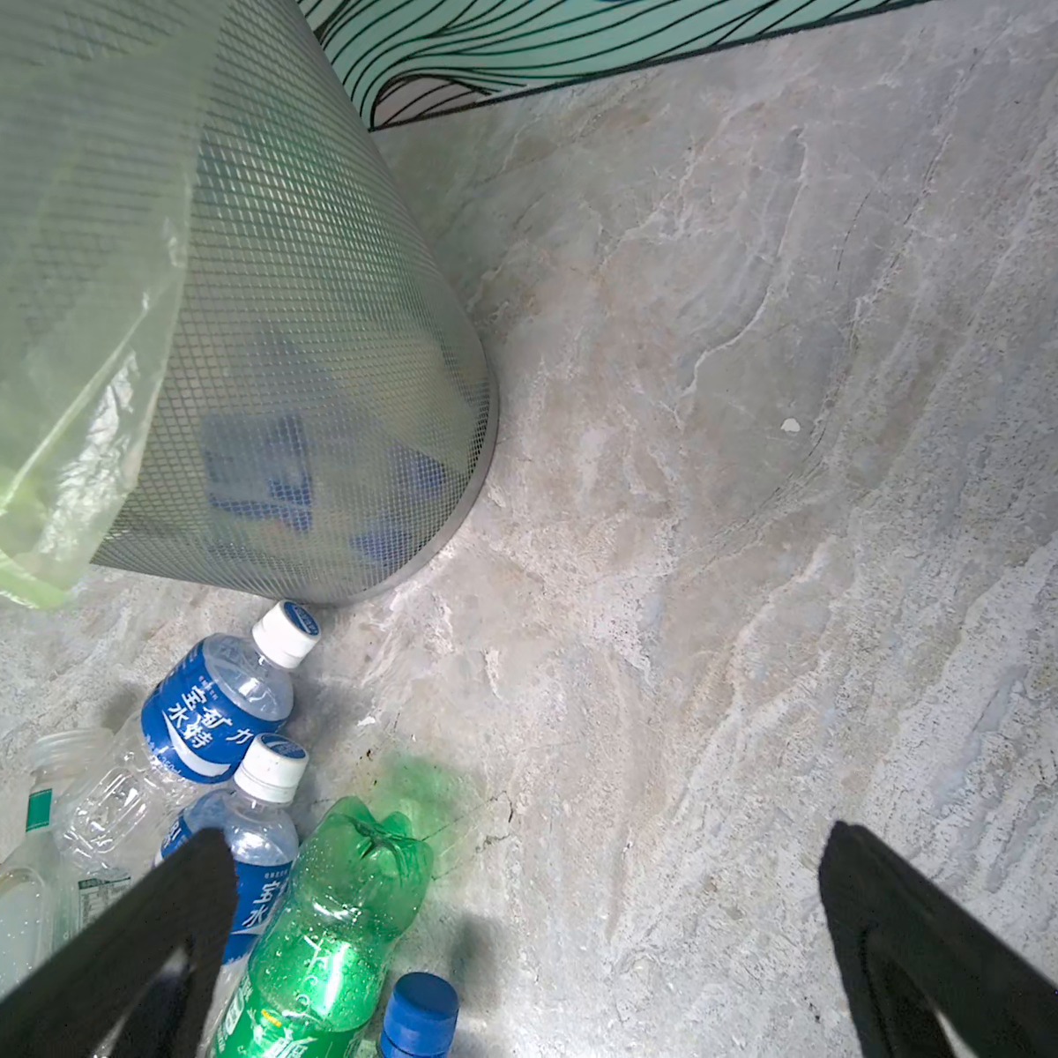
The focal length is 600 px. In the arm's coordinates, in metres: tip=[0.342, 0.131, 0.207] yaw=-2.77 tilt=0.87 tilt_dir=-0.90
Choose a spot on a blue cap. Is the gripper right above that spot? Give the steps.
Blue cap: at (421, 1016)
Where the gripper would land: (662, 791)
Offset right in the picture ≈ -0.100 m
Offset up in the picture ≈ -0.079 m
Picture right, in the arm's axes = (cos(yaw), sin(yaw)) = (cos(-2.77), sin(-2.77)) = (-0.932, -0.363)
Picture up, in the arm's axes = (-sin(yaw), cos(yaw)) = (0.363, -0.932)
Move = offset right × picture right + offset up × picture up = -0.100 × (-0.932, -0.363) + (-0.079) × (0.363, -0.932) = (0.065, 0.110) m
Target = tip + move = (0.342, 0.131) + (0.065, 0.110) = (0.407, 0.241) m
Distance to move = √(0.065² + 0.110²) = 0.128 m
Lined up (within 0.02 m)? 0.128 ≥ 0.02, so no
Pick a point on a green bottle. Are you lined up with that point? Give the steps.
Green bottle: at (303, 1004)
Where the gripper would land: (662, 791)
Offset right in the picture ≈ -0.148 m
Offset up in the picture ≈ -0.076 m
Picture right, in the arm's axes = (cos(yaw), sin(yaw)) = (cos(-2.77), sin(-2.77)) = (-0.932, -0.363)
Picture up, in the arm's axes = (-sin(yaw), cos(yaw)) = (0.363, -0.932)
Move = offset right × picture right + offset up × picture up = -0.148 × (-0.932, -0.363) + (-0.076) × (0.363, -0.932) = (0.110, 0.125) m
Target = tip + move = (0.342, 0.131) + (0.110, 0.125) = (0.452, 0.256) m
Distance to move = √(0.110² + 0.125²) = 0.167 m
Lined up (within 0.02 m)? 0.167 ≥ 0.02, so no
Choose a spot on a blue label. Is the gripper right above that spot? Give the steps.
Blue label: at (197, 729)
Where the gripper would land: (662, 791)
Offset right in the picture ≈ -0.224 m
Offset up in the picture ≈ 0.027 m
Picture right, in the arm's axes = (cos(yaw), sin(yaw)) = (cos(-2.77), sin(-2.77)) = (-0.932, -0.363)
Picture up, in the arm's axes = (-sin(yaw), cos(yaw)) = (0.363, -0.932)
Move = offset right × picture right + offset up × picture up = -0.224 × (-0.932, -0.363) + 0.027 × (0.363, -0.932) = (0.219, 0.056) m
Target = tip + move = (0.342, 0.131) + (0.219, 0.056) = (0.561, 0.187) m
Distance to move = √(0.219² + 0.056²) = 0.226 m
Lined up (within 0.02 m)? 0.226 ≥ 0.02, so no
